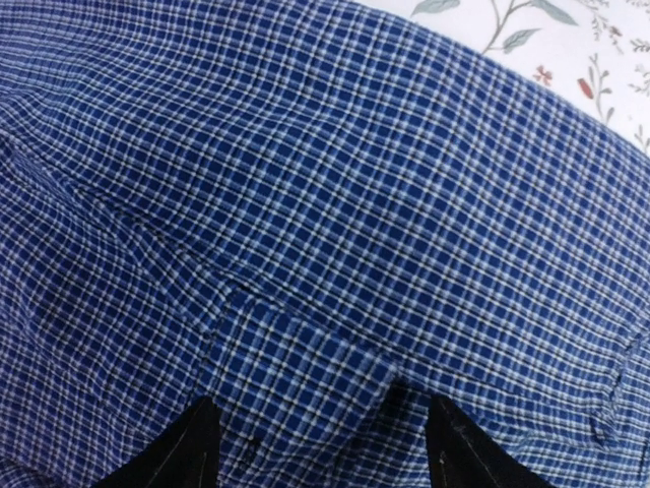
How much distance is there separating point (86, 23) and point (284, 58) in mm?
103

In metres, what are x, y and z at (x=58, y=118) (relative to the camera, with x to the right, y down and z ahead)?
(-0.105, -0.048, 0.105)

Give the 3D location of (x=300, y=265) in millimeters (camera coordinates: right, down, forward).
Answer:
(-7, 8, 105)

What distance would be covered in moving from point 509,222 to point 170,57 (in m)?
0.14

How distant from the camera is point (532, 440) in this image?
9.8 cm

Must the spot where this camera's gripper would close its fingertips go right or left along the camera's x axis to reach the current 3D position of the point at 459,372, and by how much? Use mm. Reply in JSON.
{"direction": "right", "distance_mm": 43}

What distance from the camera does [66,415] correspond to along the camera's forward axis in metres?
0.10

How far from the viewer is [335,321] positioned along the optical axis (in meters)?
0.10

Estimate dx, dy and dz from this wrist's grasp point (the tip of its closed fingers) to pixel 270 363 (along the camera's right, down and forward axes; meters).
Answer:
(-0.015, -0.015, 0.003)

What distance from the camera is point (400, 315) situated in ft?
0.34

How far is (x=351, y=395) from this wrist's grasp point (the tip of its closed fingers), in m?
0.01

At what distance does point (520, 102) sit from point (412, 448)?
12.6 centimetres

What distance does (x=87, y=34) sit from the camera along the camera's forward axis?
4.49 inches

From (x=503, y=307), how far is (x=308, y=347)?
2.53 inches

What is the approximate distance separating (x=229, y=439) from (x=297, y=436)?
0.072 ft

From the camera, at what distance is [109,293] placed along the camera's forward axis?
10.4 centimetres

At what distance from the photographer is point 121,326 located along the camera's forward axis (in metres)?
0.10

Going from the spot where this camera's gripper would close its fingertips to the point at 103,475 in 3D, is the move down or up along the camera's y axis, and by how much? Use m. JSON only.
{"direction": "down", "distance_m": 0.040}

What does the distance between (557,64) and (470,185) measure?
85mm

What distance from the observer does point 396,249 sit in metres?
0.10

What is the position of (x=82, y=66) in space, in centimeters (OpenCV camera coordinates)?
(-10.0, -7.2, 10.8)

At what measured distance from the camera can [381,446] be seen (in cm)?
10.0
